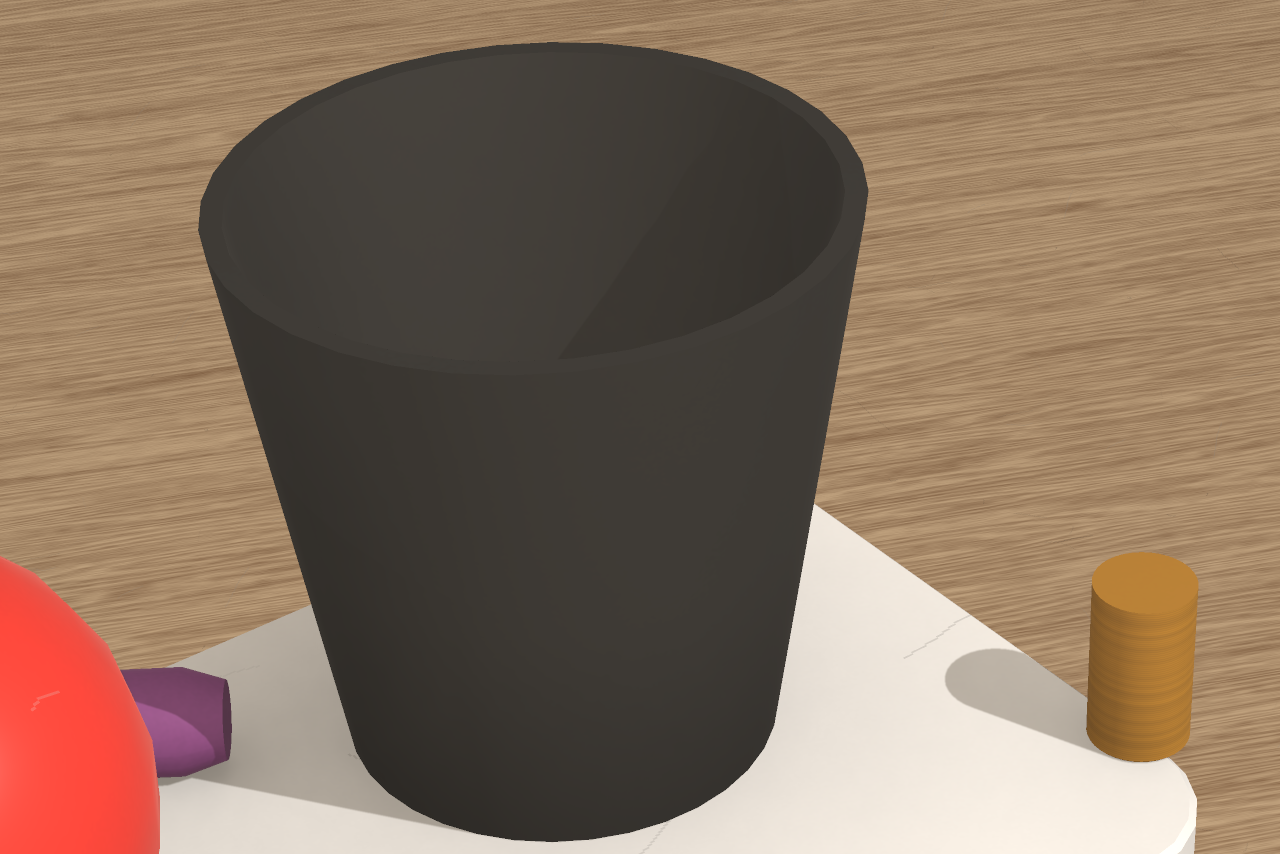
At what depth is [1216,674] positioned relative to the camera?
2.51 metres

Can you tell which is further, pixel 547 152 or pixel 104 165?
pixel 104 165

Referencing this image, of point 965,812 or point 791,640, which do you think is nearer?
point 965,812

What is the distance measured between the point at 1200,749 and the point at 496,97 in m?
1.99

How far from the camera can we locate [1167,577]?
49.5 cm

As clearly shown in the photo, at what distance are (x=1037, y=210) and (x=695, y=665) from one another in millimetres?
2598

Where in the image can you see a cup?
[557,504]

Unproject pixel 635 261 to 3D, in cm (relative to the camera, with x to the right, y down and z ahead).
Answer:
(-0.1, -2.3, 51.6)

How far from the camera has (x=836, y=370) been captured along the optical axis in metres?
0.48

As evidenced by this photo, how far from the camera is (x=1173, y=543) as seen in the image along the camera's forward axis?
2642 mm

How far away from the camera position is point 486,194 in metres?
0.51

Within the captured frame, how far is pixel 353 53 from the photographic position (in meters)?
3.33

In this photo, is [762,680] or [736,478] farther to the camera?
[762,680]

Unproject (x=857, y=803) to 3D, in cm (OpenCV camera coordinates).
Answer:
(2.9, 5.1, 49.7)

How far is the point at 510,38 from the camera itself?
3.34 metres

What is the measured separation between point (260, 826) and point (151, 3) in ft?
9.82

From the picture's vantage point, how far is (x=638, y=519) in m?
0.46

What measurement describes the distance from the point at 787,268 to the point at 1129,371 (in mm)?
2366
